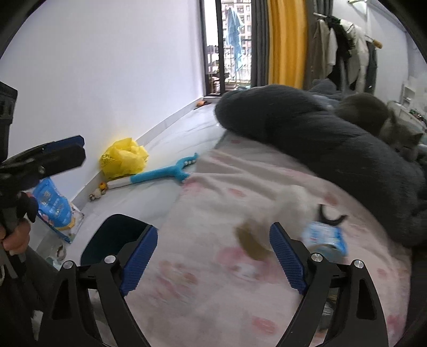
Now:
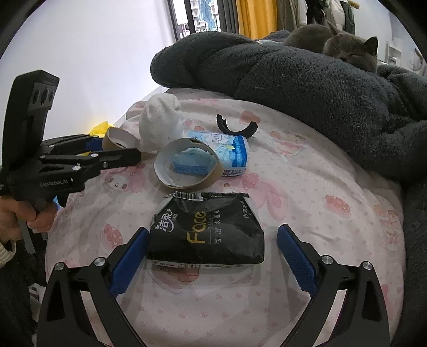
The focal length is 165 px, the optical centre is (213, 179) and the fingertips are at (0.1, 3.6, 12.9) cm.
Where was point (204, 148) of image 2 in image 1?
[327, 246]
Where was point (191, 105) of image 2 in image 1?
[284, 178]
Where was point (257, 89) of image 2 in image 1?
[337, 172]
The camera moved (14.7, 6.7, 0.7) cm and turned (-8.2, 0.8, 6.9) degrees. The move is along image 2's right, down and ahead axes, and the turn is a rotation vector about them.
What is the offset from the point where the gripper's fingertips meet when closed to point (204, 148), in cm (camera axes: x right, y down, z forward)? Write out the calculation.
Same point in image 1: (327, 246)
Lens distortion: too large to triangulate
Depth by eye ≈ 13.9 cm
Right of the camera = (x - centre x) × depth / focal length = (204 - 213) × 13.9 / 165 = -0.8 cm
Down from the camera = (y - centre y) × depth / focal length = (148 - 179) × 13.9 / 165 = -2.6 cm
From the fingertips = (right, down, depth) - fingertips = (-0.8, -2.6, 13.9) - (0.1, 3.6, 12.9) = (-0.9, -6.2, 1.0) cm
Between the fingers? no
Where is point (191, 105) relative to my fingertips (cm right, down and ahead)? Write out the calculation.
Same point in image 1: (284, 178)
Lens distortion: too large to triangulate
Depth by eye ≈ 25.0 cm
Right of the camera ≈ -3.6 cm
Down from the camera ≈ -12.2 cm
From the fingertips = (right, down, depth) - fingertips = (-3.6, -12.2, 25.0) - (0.1, 3.6, 12.9) = (-3.7, -15.8, 12.1) cm
Between the fingers? no
